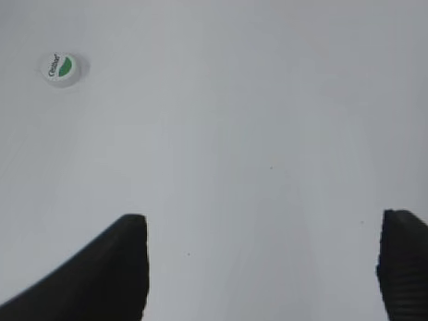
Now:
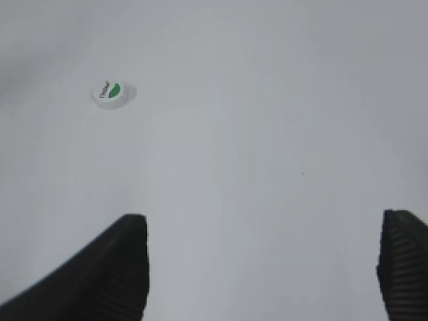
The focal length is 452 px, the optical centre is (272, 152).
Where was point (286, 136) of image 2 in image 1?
[254, 126]
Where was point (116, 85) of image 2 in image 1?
[67, 60]
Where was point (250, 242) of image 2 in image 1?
[215, 247]
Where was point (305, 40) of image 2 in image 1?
[278, 5]
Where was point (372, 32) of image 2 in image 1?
out of view
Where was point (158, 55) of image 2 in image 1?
[113, 19]
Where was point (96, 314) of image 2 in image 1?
on the gripper
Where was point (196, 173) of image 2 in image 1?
[159, 168]
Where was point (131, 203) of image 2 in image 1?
[92, 203]
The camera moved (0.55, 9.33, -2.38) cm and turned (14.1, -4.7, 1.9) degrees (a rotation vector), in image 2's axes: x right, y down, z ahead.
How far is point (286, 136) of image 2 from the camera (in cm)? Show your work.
Match in image 1: (254, 126)
Lens distortion: small
Without the rotation = (254, 126) rotated by (-14.1, 4.7, -1.9) degrees = (292, 238)
Parallax in y = 238 - 136 = 102 px
Pixels from centre = 238 - 152 = 86 px
Depth = (focal length × move down - pixels from centre × move ahead) / parallax = (452 × 9.33 - 86 × (-2.38)) / 102 = (4217.16 - (-204.68)) / 102 = 4421.84 / 102 = 43.4 cm
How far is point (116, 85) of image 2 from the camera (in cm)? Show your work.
Match in image 1: (67, 60)
Lens distortion: small
Without the rotation = (67, 60) rotated by (-14.1, 4.7, -1.9) degrees = (112, 180)
Parallax in y = 180 - 85 = 95 px
Pixels from centre = 180 - 152 = 28 px
Depth = (focal length × move down - pixels from centre × move ahead) / parallax = (452 × 9.33 - 28 × (-2.38)) / 95 = (4217.16 - (-66.64)) / 95 = 4283.8 / 95 = 45.1 cm
